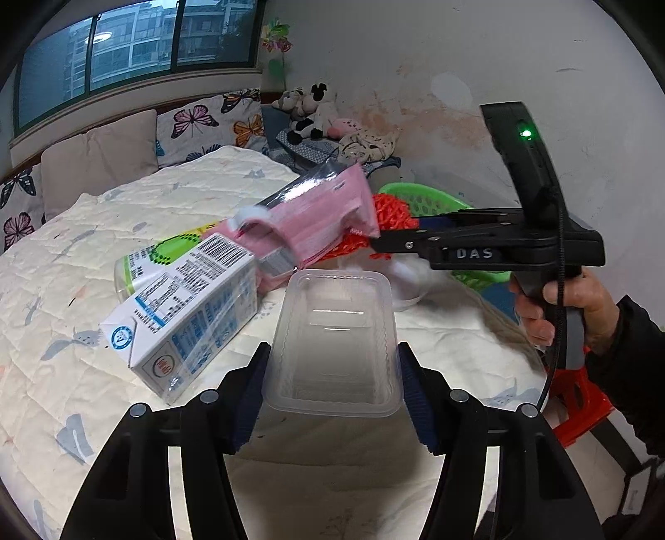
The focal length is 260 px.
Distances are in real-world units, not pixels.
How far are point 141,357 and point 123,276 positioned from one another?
0.096 metres

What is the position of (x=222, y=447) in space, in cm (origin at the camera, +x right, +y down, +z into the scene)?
(-3.3, 5.0, 6.0)

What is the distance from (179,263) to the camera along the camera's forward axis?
0.142m

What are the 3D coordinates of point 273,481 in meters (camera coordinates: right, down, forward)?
(-0.034, 0.117, 0.114)

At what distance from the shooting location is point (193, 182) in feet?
1.248

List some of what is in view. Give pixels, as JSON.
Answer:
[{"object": "clear plastic box", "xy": [333, 345]}]

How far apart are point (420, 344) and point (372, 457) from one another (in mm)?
103

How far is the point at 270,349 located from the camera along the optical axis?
0.119 metres

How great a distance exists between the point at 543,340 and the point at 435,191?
408 mm

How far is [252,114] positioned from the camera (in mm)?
1006

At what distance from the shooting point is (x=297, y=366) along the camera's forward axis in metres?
0.120

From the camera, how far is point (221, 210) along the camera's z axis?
0.316 metres

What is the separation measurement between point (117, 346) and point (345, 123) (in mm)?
1309

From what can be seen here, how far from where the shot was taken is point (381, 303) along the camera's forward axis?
14.1 cm

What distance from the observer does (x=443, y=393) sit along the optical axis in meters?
0.078

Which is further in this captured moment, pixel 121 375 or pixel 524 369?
pixel 524 369

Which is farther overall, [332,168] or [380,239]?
[380,239]

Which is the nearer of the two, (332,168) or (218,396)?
(218,396)
